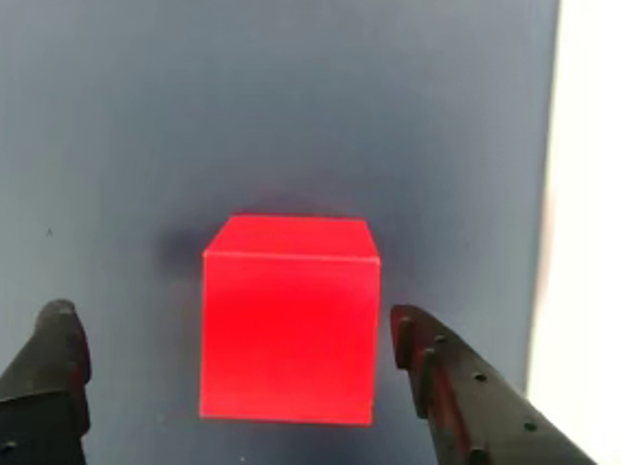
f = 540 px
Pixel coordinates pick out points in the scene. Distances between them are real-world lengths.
1. Please determine how far apart the point at (477, 14) and the point at (317, 139) are. Round it.
6 cm
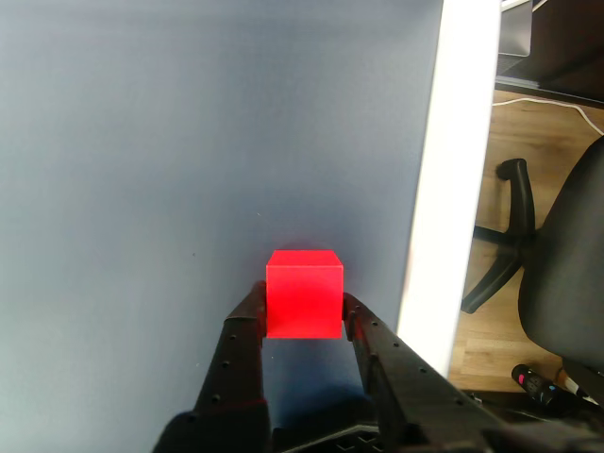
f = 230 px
2. Please determine how far apart the point at (181, 237) and the counter at (189, 142) are. Round it.
6 cm
